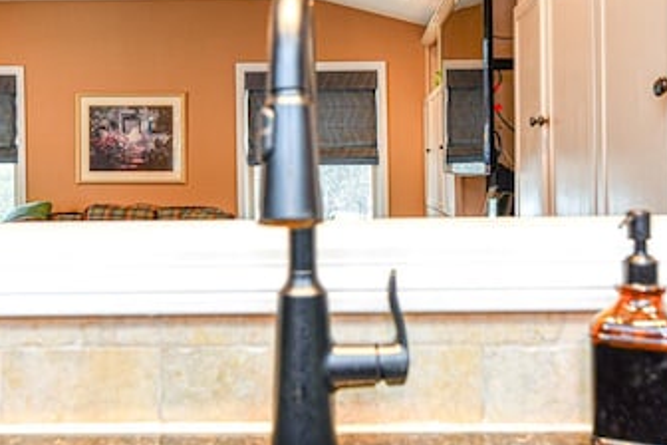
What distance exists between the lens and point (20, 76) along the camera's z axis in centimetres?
651

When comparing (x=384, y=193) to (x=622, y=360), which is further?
(x=384, y=193)

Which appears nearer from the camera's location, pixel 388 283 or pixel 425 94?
pixel 388 283

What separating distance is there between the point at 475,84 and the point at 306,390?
12.1ft

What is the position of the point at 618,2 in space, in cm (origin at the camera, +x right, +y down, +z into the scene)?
(55, -43, 146)

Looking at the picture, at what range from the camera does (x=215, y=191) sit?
257 inches

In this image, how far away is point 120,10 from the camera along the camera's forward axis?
21.1ft

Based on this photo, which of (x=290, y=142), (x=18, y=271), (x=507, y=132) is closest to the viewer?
(x=290, y=142)

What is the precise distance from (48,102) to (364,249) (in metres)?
6.39

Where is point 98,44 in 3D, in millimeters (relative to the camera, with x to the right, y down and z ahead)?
(-1994, -1511, 6473)

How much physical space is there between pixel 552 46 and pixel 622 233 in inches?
58.0

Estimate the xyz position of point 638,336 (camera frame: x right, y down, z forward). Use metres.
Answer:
(0.23, 0.09, 0.59)

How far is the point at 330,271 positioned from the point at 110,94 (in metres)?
6.18

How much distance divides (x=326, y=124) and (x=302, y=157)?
6.00 metres

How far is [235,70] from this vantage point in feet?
21.1

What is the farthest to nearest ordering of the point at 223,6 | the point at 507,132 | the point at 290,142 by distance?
1. the point at 223,6
2. the point at 507,132
3. the point at 290,142

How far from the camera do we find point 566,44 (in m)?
1.90

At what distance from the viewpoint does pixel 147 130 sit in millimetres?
6466

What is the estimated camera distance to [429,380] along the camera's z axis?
705mm

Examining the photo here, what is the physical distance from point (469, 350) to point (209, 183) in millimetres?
5936

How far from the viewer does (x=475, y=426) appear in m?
0.70

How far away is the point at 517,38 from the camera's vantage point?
262cm

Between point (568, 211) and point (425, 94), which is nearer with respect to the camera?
point (568, 211)
